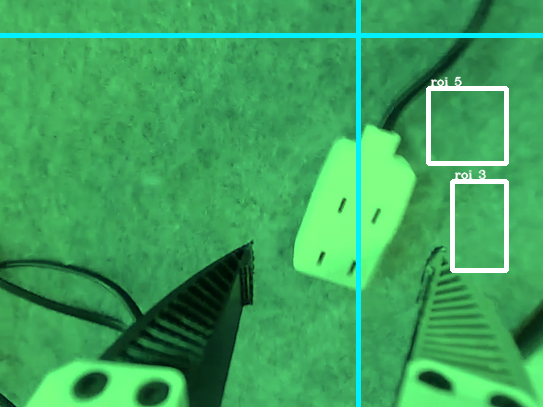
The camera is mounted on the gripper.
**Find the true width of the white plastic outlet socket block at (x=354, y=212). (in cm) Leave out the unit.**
3.1

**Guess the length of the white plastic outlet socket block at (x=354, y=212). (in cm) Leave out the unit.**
5.5

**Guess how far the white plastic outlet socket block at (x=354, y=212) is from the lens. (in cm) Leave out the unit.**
12.7

